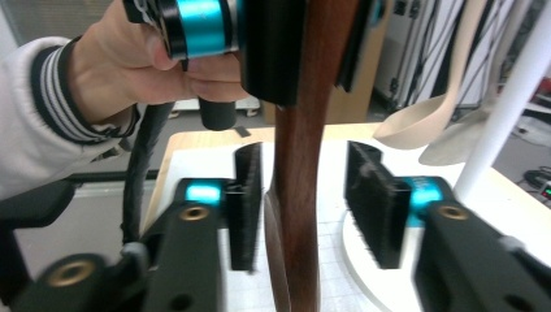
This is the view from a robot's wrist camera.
Could you estimate how much farther pixel (537, 180) is from the camera than pixel (83, 216)?
A. 26 centimeters
B. 16 centimeters
A. 26 centimeters
Compute the depth of pixel (346, 103) in camera coordinates.
A. 783 centimeters
B. 1587 centimeters
C. 191 centimeters
D. 386 centimeters
C. 191 centimeters
At what distance from the camera does pixel (294, 272) appear?
A. 9 centimeters
B. 6 centimeters
A. 9 centimeters
How far from pixel (537, 180) is pixel (294, 272)?
A. 90 centimeters
B. 197 centimeters
B. 197 centimeters
I need to know if pixel (330, 167) is closer than 100 centimeters to the camera.
A. No
B. Yes
B. Yes
what depth is pixel (525, 96) at
A. 22 centimeters
B. 45 centimeters
C. 95 centimeters
D. 10 centimeters
A. 22 centimeters
